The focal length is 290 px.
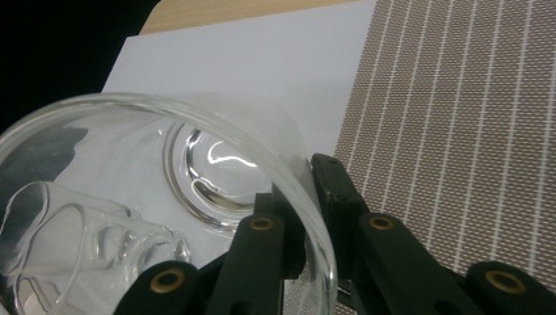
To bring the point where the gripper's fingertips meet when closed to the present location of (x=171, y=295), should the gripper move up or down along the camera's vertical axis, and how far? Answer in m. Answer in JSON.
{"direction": "down", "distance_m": 0.018}

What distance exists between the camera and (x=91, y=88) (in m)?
0.467

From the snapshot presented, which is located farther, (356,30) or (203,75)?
(203,75)

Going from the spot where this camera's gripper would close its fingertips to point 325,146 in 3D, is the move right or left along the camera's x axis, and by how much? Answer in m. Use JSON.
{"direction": "right", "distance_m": 0.023}

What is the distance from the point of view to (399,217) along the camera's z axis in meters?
0.151

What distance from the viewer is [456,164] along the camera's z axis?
14.5cm

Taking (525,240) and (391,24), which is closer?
(525,240)

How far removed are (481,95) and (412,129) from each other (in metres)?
0.038

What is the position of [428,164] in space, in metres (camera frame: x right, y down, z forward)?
(0.081, 0.004, 0.153)

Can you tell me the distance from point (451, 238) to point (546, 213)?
38mm

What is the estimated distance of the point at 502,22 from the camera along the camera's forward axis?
15.8 centimetres

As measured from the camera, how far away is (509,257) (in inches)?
4.80

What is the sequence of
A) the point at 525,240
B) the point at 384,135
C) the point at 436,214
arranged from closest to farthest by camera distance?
the point at 525,240, the point at 436,214, the point at 384,135

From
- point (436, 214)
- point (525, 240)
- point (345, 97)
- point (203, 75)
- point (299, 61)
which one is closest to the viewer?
point (525, 240)

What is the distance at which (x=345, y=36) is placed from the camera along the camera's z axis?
8.49 inches

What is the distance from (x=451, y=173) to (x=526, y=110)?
1.78 inches

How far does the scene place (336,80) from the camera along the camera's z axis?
8.09 inches

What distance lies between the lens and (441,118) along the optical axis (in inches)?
6.21

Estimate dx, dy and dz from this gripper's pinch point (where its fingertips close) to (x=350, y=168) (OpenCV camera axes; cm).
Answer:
(3.6, 0.0, 6.3)

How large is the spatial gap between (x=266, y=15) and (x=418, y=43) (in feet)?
0.529

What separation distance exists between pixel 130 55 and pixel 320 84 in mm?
338

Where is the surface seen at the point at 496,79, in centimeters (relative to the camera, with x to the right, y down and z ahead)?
(11.6, -4.1, 15.0)

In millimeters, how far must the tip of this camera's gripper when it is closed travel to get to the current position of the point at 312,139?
89

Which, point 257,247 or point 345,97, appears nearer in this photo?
point 257,247

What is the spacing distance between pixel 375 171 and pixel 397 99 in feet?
0.158

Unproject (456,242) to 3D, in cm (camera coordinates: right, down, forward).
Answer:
(8.5, 4.0, 13.4)

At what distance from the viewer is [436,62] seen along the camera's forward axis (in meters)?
0.171
